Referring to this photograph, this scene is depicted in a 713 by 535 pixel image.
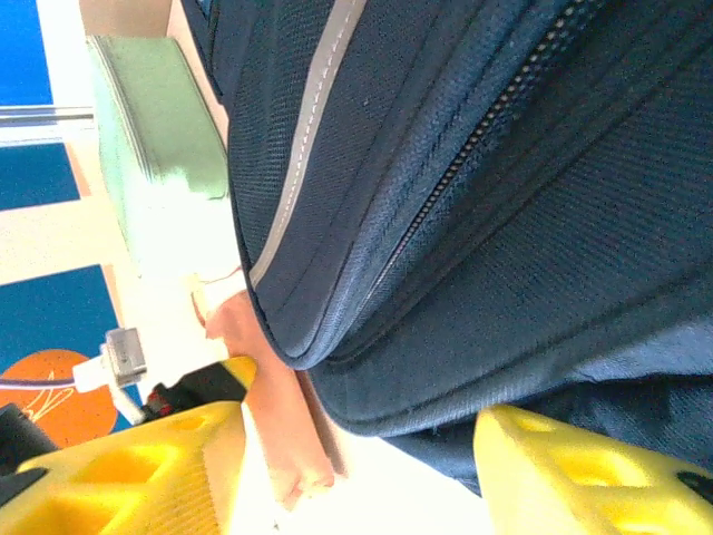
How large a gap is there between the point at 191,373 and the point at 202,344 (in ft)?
1.212

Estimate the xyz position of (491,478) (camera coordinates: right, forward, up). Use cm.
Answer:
(2.7, 8.5, -4.1)

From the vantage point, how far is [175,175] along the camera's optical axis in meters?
0.443

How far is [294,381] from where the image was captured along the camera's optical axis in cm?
42.2

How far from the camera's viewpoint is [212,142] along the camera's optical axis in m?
0.463

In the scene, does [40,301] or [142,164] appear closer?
[142,164]

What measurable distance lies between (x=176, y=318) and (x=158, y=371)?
0.087 m

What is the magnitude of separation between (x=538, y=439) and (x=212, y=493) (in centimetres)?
5.7

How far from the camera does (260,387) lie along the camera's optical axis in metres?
0.415

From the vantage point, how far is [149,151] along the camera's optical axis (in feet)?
1.405

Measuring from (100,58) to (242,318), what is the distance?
0.314m

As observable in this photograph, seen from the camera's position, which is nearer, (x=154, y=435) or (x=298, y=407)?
(x=154, y=435)

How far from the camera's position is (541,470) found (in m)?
0.065

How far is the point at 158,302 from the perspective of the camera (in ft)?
2.288

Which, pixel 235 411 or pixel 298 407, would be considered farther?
pixel 298 407

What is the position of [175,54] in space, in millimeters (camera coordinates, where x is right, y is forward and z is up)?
(-206, 500, 246)

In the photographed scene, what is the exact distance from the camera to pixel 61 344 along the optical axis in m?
0.623
